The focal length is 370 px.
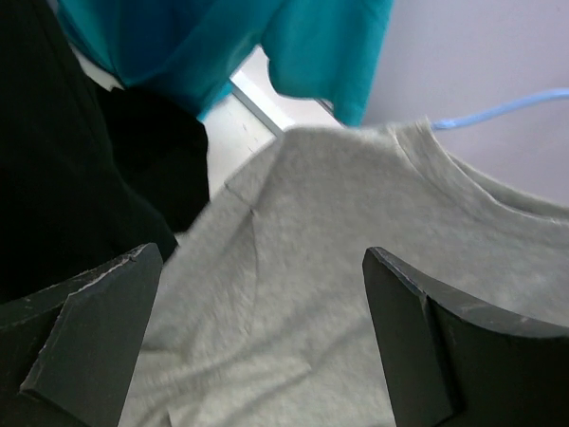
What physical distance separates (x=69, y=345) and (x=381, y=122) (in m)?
0.668

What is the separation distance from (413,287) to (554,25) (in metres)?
0.541

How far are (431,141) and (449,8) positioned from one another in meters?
0.411

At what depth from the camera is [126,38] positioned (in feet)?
1.497

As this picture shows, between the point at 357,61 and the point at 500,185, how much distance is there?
0.135 meters

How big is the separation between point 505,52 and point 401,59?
14.8 centimetres

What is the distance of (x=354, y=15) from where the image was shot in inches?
10.68

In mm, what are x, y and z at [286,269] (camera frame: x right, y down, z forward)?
(2, 48, 316)

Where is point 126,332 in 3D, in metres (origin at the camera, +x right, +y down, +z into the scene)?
(-0.051, 0.039, 0.119)

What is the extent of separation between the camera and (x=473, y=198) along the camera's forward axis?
240mm

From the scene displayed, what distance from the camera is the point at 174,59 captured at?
0.394 meters

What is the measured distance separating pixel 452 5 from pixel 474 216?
1.367ft

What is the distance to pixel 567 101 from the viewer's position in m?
0.500

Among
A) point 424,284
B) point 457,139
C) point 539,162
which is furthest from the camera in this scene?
point 457,139

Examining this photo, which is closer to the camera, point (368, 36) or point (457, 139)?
point (368, 36)

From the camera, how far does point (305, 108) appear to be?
0.642 meters

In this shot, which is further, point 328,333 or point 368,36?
point 328,333

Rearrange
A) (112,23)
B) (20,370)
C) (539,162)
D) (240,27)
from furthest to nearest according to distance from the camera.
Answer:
(539,162), (112,23), (240,27), (20,370)

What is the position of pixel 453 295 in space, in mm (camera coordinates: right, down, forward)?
(43, 21, 94)

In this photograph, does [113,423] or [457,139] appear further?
[457,139]

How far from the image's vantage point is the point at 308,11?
0.290 metres

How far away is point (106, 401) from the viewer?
0.105m

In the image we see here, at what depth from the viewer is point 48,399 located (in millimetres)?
78
